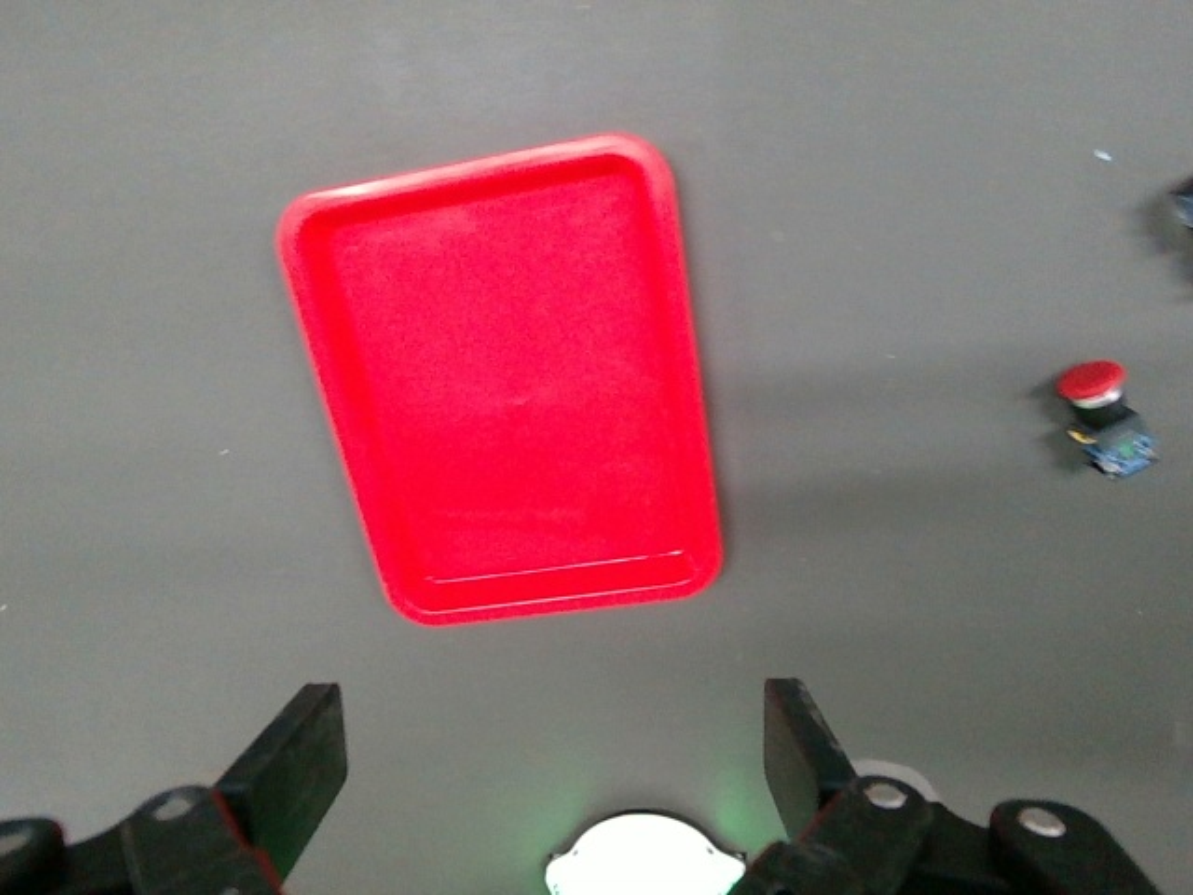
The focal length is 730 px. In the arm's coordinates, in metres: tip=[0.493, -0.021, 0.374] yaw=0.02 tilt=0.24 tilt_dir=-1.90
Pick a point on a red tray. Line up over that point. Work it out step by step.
Red tray: pixel (506, 373)
Spot straight below the gripper: (631, 379)
Gap right in the image ≈ -0.092 m
Gap up in the image ≈ 0.004 m
Image right, in the arm's axes = (cos(yaw), sin(yaw)) = (cos(0.02), sin(0.02)) = (1.000, 0.020)
Image up, in the arm's axes = (-sin(yaw), cos(yaw)) = (-0.020, 1.000)
Move = gap right × image right + gap up × image up = -0.092 × (1.000, 0.020) + 0.004 × (-0.020, 1.000) = (-0.092, 0.002) m
Target = tip + move = (0.493, -0.021) + (-0.092, 0.002) = (0.401, -0.019) m
Distance to move = √((-0.092)² + 0.002²) = 0.092 m
Lined up already (within 0.02 m)? 0.092 ≥ 0.02, so no
